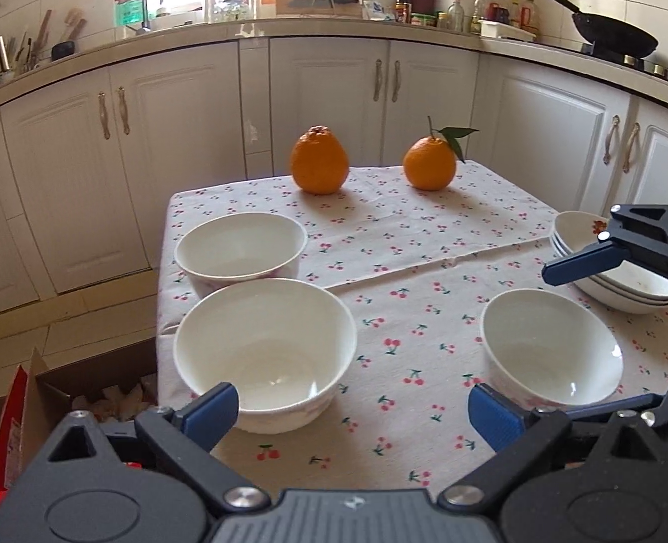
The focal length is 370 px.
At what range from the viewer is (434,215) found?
0.471m

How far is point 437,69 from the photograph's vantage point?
1119 mm

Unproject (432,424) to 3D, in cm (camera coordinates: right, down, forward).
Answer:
(6.3, 9.8, 22.0)

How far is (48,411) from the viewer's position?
1.591ft

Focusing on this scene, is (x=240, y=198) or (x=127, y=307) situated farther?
(x=127, y=307)

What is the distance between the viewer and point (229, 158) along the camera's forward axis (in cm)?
106.1

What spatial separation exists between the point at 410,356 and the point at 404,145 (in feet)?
3.674

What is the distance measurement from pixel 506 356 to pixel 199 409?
229 mm

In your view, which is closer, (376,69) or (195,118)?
(195,118)

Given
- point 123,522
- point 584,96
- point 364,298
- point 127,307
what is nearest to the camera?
point 123,522

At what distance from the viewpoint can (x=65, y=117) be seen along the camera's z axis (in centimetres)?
77.9

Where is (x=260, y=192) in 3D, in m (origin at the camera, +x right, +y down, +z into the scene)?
(-0.104, -0.112, 0.515)

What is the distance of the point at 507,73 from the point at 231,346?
4.105 feet

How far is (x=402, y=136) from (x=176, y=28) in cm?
81.8

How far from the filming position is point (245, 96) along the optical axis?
38.37 inches

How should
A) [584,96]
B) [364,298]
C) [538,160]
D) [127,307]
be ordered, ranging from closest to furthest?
[364,298] < [584,96] < [538,160] < [127,307]

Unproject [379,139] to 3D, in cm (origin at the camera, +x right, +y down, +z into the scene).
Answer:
(14.8, -45.0, 120.6)

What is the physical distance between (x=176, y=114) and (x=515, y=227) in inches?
36.19

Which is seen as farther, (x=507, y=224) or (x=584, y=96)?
(x=584, y=96)

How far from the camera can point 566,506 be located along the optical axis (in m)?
0.043

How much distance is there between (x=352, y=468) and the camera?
195mm

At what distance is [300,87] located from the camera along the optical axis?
40.15 inches

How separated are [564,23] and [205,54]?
144.5 cm
